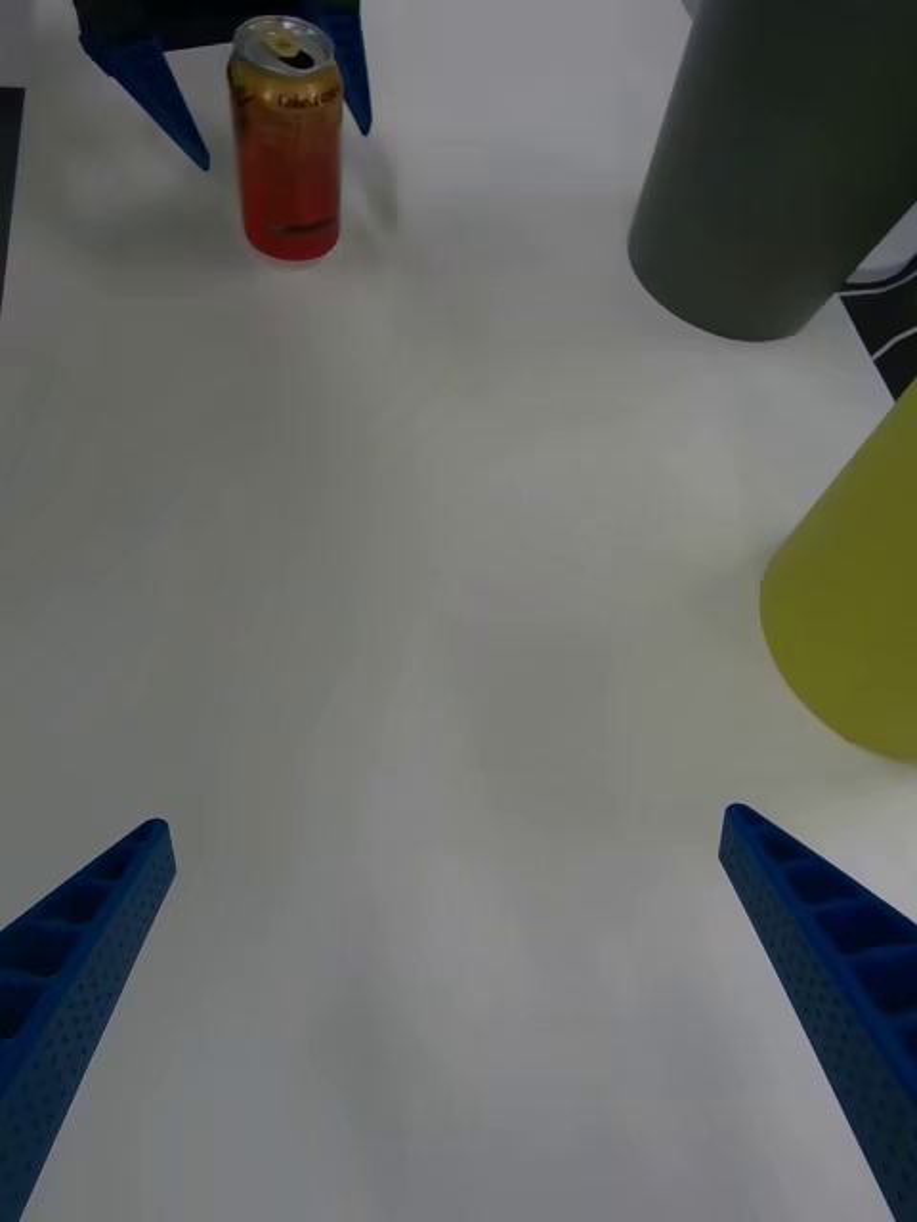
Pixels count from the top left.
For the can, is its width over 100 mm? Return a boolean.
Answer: False
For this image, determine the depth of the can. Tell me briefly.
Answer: Somewhere near 381 mm.
